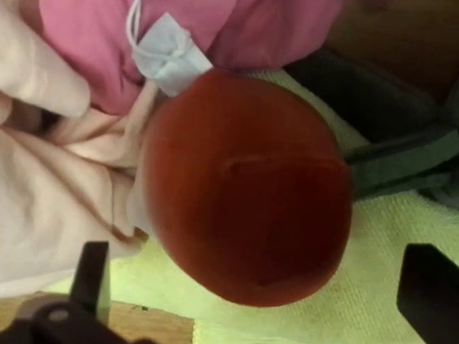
| required jaw opening for the plush toy | 67 millimeters |
| the plush toy range from camera | 158 millimeters |
